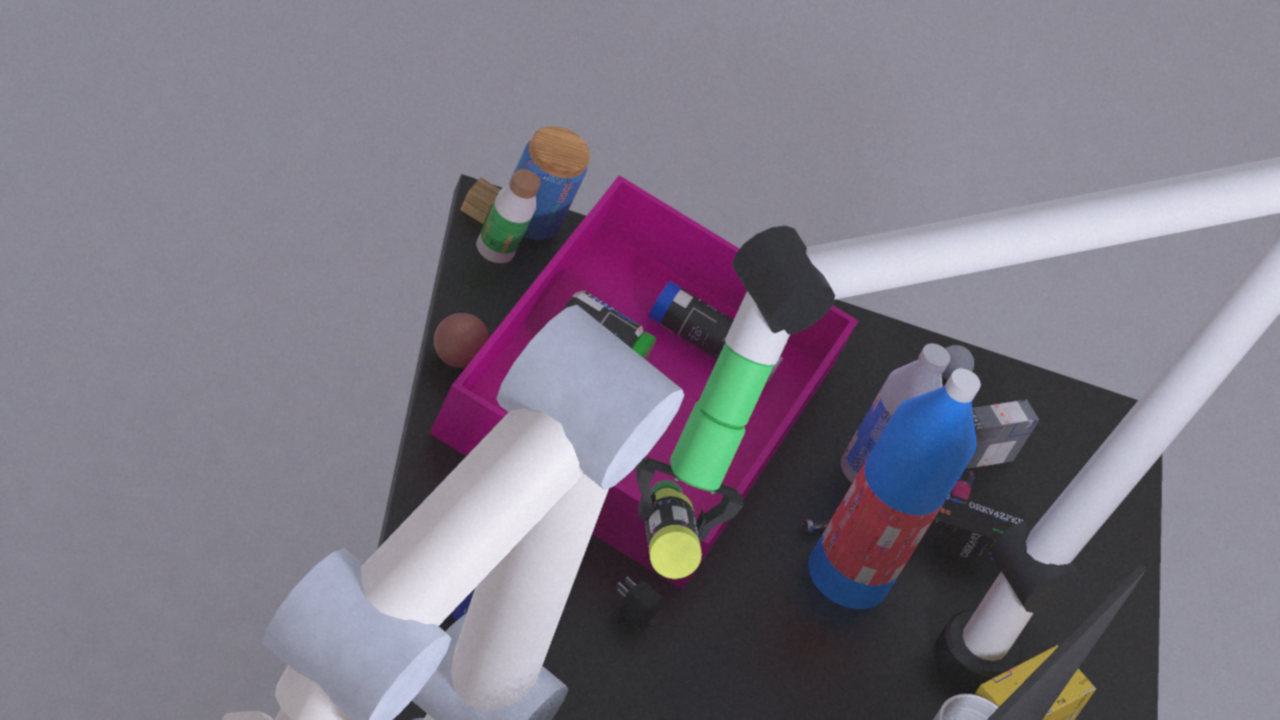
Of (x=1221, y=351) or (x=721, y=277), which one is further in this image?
(x=721, y=277)

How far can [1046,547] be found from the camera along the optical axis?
148.16 inches

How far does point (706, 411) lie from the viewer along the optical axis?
3.342 meters

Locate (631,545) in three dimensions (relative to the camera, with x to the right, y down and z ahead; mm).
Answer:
(-9, 186, 3844)

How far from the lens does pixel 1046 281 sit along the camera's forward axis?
5.648 meters

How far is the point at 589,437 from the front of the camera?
9.794 feet

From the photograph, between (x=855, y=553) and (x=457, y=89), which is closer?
(x=855, y=553)

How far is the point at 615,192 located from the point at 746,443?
0.313 m

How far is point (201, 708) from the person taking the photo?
15.133 ft

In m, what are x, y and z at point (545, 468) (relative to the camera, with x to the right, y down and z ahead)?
(-0.074, 0.085, 2.996)

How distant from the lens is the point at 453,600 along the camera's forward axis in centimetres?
301.0

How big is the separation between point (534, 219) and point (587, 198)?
1355mm

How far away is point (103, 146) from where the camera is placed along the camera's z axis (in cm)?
517.8

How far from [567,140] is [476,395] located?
0.367 meters

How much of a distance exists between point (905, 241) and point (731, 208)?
2.199m

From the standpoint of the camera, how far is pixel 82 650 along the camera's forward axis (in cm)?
461.0

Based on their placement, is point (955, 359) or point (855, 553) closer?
point (855, 553)
